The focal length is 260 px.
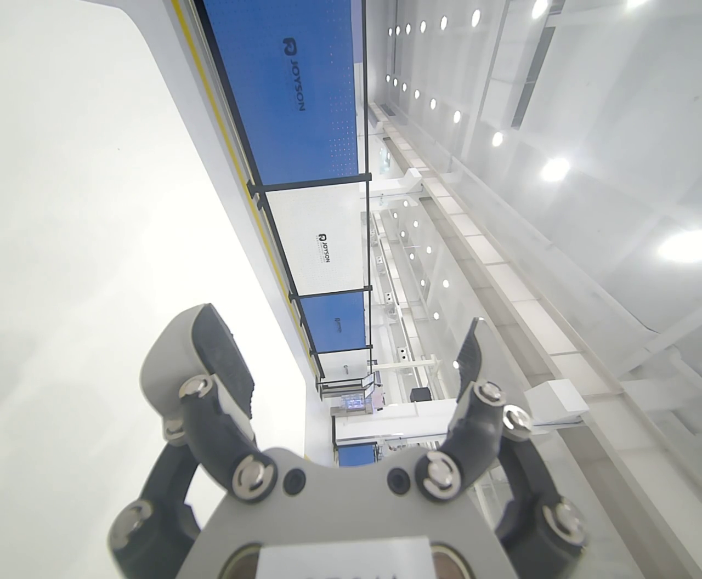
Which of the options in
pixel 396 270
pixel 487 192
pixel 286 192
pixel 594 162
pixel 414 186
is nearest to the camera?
pixel 286 192

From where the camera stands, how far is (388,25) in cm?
902.7

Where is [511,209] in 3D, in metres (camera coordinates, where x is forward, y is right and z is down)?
(4.655, 3.104, -1.831)

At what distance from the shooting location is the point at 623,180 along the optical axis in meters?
2.972

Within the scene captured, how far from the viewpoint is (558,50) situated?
12.273 feet

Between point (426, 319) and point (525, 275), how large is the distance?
3071 mm

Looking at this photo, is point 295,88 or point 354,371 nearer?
point 295,88

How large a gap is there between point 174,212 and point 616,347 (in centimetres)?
454.1

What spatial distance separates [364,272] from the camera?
107.78 inches

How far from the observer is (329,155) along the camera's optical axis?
2112mm

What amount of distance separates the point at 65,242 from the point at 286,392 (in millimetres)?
626

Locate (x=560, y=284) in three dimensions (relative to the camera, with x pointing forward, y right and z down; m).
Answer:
(3.750, 3.258, -0.344)

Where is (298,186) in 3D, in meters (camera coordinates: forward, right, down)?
(2.186, -0.433, -1.061)

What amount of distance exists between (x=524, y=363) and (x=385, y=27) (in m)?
12.527

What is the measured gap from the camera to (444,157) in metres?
6.909

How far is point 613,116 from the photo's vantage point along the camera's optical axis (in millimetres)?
3020

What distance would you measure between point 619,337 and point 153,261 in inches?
177.93

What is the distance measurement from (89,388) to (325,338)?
3246mm

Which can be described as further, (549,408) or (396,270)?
(396,270)

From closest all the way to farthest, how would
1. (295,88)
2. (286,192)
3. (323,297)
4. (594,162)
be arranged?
1. (295,88)
2. (286,192)
3. (323,297)
4. (594,162)

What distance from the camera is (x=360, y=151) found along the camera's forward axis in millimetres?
2086

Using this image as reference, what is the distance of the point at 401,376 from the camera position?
19.907 ft

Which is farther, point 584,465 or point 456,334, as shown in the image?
point 456,334
